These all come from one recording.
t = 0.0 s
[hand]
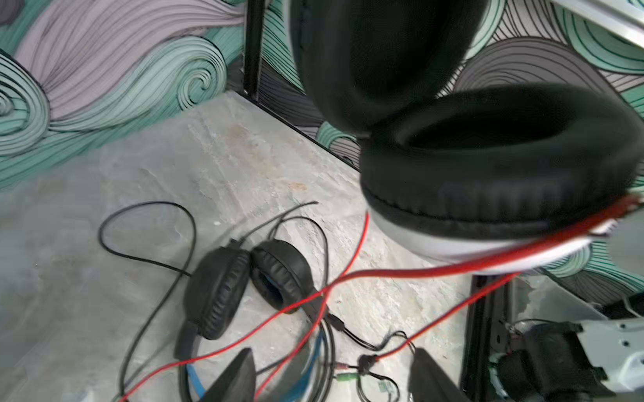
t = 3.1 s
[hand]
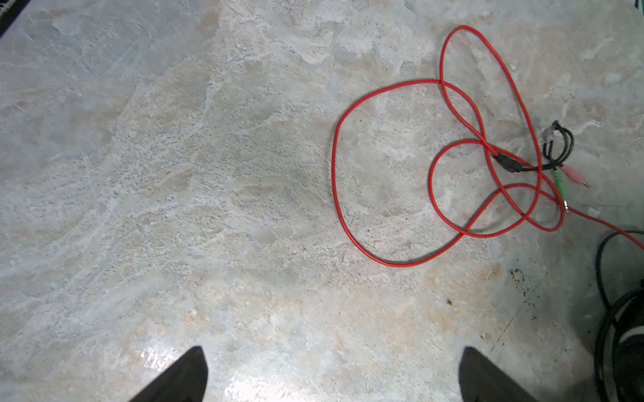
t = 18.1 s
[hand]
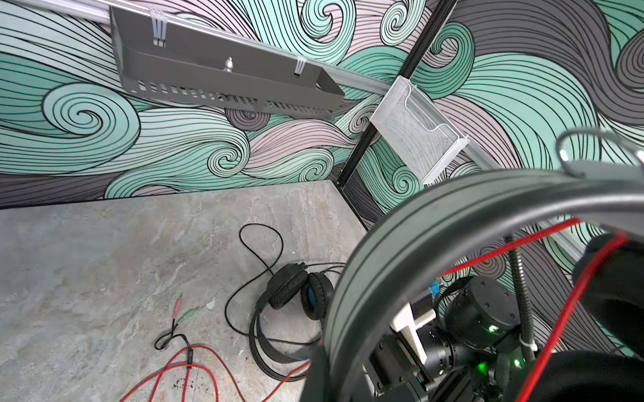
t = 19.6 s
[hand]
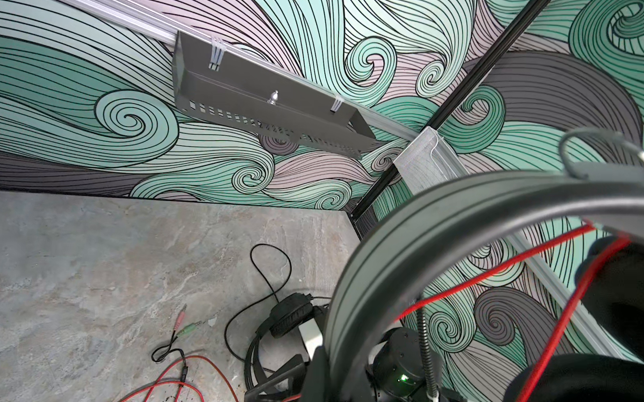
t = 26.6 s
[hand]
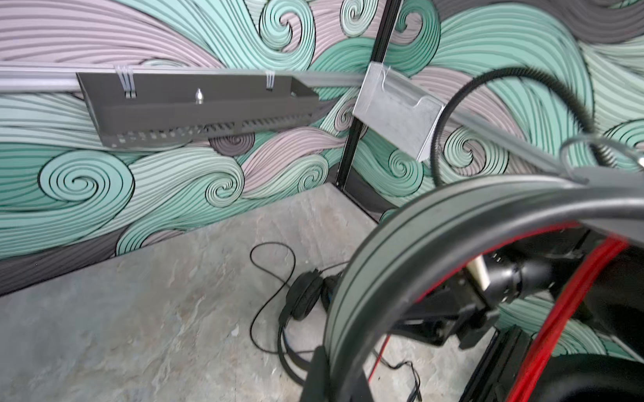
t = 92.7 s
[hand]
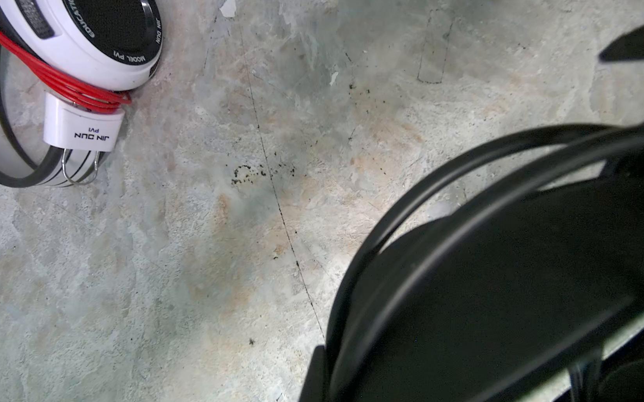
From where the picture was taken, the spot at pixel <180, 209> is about 239 millimetres away.
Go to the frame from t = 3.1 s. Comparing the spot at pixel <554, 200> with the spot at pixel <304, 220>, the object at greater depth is the spot at pixel <554, 200>.
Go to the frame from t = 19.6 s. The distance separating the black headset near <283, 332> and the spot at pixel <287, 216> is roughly 382 millimetres.
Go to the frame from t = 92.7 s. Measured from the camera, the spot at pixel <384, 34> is 215 millimetres away.
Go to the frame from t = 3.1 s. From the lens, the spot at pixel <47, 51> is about 199 millimetres away.
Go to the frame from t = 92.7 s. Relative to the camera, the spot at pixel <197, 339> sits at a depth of 232 millimetres.
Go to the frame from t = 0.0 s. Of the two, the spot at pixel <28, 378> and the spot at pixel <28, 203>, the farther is the spot at pixel <28, 203>.
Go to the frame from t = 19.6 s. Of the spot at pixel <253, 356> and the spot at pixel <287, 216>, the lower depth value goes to the spot at pixel <253, 356>.
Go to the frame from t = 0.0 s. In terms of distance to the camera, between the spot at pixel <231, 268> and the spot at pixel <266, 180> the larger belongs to the spot at pixel <266, 180>.
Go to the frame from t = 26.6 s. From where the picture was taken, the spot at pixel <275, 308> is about 621 millimetres away.
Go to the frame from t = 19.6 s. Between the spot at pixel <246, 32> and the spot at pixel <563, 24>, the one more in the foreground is the spot at pixel <246, 32>.
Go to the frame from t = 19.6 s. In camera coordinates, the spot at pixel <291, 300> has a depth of 577 millimetres.
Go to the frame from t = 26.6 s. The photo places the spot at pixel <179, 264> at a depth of 657 millimetres.
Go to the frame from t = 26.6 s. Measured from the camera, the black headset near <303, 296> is 560 millimetres away.
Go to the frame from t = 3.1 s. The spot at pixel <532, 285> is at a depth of 271 millimetres.
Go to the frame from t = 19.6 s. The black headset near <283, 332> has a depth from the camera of 559 millimetres.
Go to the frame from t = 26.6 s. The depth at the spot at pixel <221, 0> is 518 millimetres.
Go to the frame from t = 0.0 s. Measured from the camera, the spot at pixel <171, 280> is 377 millimetres away.
